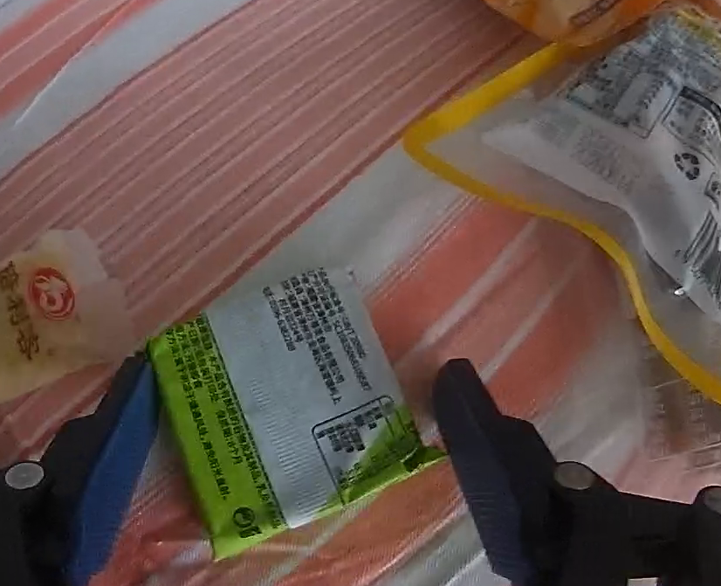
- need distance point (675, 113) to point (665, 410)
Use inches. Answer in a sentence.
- The distance is about 2.9 inches.
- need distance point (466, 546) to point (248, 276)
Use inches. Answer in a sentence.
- The distance is about 3.3 inches.
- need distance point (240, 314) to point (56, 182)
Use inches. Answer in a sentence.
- The distance is about 3.1 inches.
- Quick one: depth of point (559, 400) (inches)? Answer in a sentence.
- I'd estimate 4.8 inches.
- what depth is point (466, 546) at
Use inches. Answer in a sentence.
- The depth is 4.3 inches.
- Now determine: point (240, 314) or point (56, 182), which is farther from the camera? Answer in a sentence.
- The farther one is point (56, 182).
